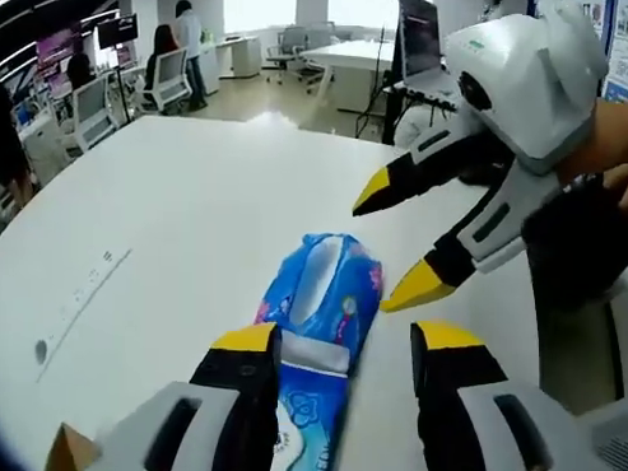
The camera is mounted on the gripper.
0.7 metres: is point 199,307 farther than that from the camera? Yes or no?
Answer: No
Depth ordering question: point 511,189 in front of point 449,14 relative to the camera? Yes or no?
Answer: Yes
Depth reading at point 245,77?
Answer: 4.04 metres
